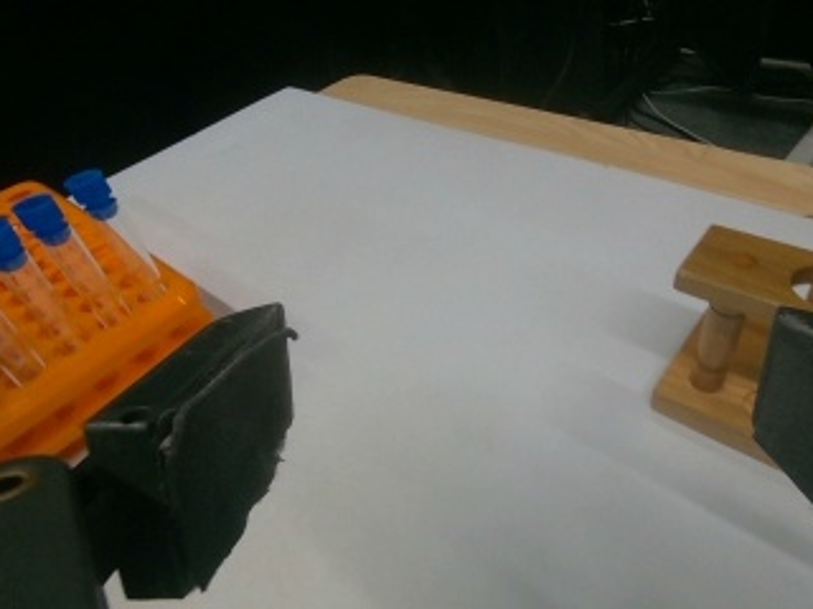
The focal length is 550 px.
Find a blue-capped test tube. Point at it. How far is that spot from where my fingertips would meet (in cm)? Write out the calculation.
Where the fingertips would meet: at (510, 335), depth ≈ 11.2 cm
Blue-capped test tube: at (39, 211), depth ≈ 23.7 cm
Ahead = object depth - fingertip depth = 23.7 - 11.2 = 12.5 cm
Right of the fingertips ≈ -19.3 cm
Down from the fingertips ≈ -4.6 cm
Straight-line distance = sqrt(ahead^2 + right^2 + down^2) = sqrt(12.5^2 + (-19.3)^2 + (-4.6)^2) = 23.4 cm
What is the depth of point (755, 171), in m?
0.42
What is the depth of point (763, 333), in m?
0.26
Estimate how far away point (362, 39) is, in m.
1.51
